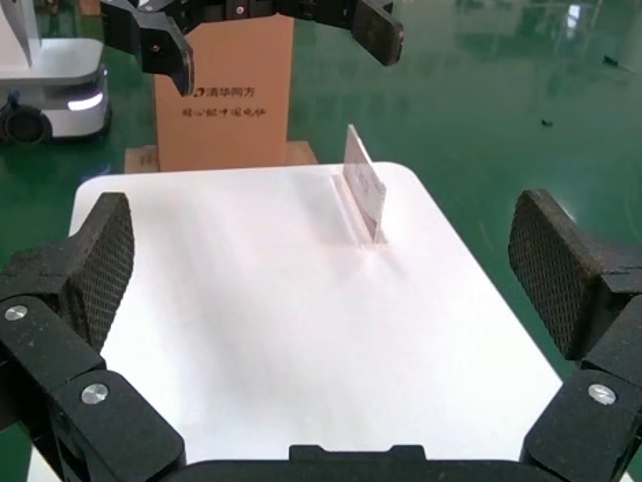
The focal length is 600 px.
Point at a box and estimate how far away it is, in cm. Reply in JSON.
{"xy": [221, 129], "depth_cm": 170.0}
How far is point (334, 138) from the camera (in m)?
2.767
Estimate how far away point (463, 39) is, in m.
3.727
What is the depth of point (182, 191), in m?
0.964
